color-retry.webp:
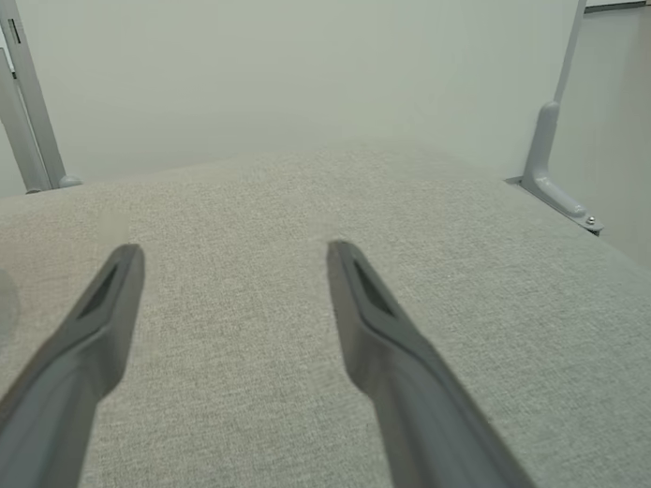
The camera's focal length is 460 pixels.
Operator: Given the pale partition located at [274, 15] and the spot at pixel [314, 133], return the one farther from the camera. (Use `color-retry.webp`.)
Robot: Seen from the camera, of the pale partition located at [274, 15] and the spot at pixel [314, 133] the further one is the spot at pixel [314, 133].
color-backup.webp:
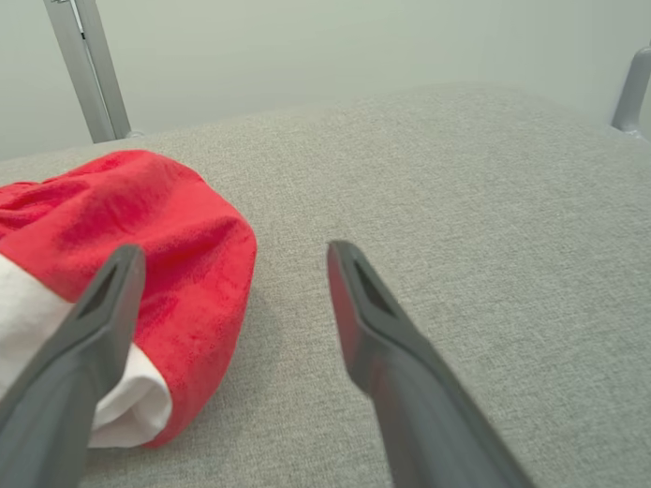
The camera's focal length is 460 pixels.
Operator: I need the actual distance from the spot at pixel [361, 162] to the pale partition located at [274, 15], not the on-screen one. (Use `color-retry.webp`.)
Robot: Straight-line distance, the spot at pixel [361, 162] to the pale partition located at [274, 15]: 38.4 cm.
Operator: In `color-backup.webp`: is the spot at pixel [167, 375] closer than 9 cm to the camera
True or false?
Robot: False.
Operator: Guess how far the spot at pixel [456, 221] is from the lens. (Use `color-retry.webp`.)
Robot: The distance between the lens and the spot at pixel [456, 221] is 38.7 cm.
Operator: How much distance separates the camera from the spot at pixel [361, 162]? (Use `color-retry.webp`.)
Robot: The spot at pixel [361, 162] lies at roughly 48.9 cm from the camera.
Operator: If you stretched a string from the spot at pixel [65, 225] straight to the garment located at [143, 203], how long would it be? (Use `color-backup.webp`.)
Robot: The distance of the spot at pixel [65, 225] from the garment located at [143, 203] is about 3.6 cm.
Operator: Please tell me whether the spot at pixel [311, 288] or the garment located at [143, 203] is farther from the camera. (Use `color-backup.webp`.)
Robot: Comparing the garment located at [143, 203] and the spot at pixel [311, 288], the more distant object is the spot at pixel [311, 288].
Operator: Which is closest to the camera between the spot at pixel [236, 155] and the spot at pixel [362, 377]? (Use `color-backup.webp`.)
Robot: Checking the spot at pixel [236, 155] against the spot at pixel [362, 377], the one with less depth is the spot at pixel [362, 377].
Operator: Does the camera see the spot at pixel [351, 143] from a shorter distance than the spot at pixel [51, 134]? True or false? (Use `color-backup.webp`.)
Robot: True.
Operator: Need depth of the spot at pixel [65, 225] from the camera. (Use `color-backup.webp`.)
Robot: In camera coordinates, the spot at pixel [65, 225] has a depth of 14.2 cm.
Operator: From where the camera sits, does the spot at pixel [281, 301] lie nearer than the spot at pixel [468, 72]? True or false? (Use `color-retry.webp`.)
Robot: True.
